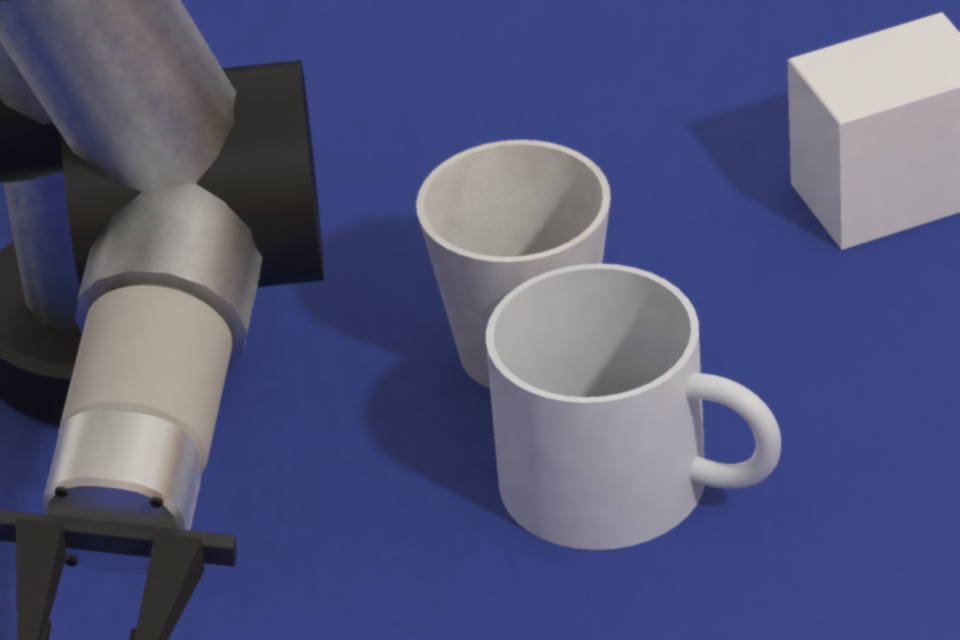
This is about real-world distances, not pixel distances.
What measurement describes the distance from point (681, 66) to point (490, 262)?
0.26 m

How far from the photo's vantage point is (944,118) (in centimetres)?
173.5

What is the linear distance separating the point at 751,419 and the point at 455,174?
182 millimetres

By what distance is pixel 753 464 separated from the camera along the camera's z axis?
1.61 meters

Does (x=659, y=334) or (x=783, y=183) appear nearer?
(x=659, y=334)

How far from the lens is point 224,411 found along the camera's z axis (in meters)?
1.71

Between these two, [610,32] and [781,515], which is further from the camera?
[610,32]

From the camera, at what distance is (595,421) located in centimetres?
158.4

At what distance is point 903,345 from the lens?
1.71 metres

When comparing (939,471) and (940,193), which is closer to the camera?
(939,471)

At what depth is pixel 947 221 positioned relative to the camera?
5.801 feet

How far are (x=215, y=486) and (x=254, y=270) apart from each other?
0.16 m

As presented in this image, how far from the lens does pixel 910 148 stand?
1738 mm

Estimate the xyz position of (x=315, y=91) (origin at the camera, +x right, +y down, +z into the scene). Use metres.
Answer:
(-0.075, -0.103, 1.870)

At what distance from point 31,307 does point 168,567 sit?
28.2 centimetres

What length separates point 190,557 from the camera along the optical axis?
145.5 centimetres

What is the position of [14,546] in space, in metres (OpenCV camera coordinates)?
(-0.186, 0.091, 1.653)
